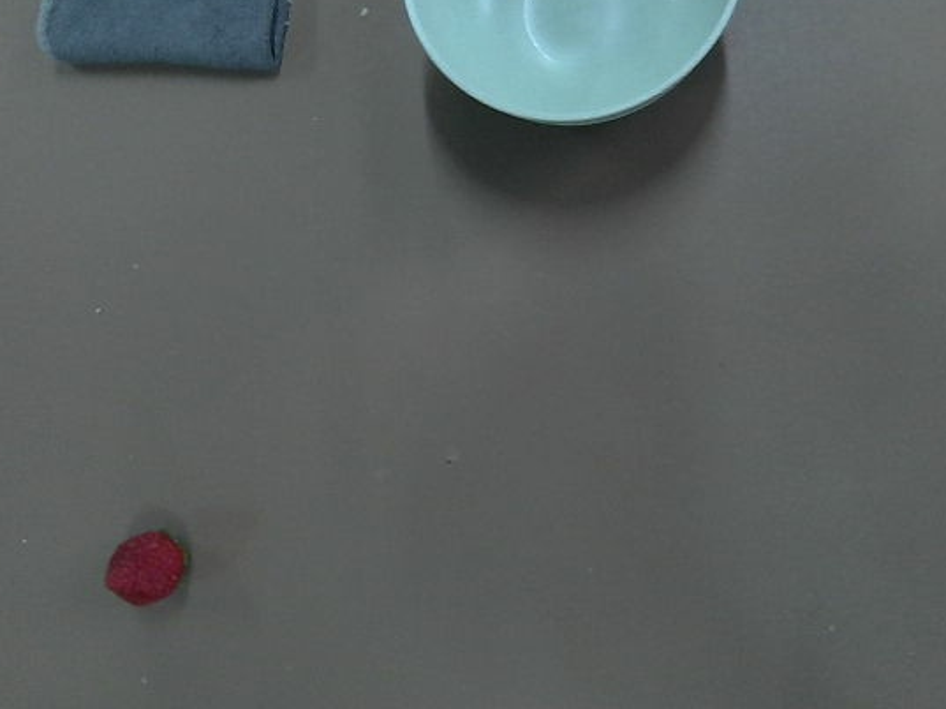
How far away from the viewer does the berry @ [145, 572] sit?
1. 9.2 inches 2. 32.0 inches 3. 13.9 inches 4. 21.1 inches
3. 13.9 inches

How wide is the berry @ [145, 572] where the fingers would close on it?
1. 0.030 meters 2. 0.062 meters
1. 0.030 meters

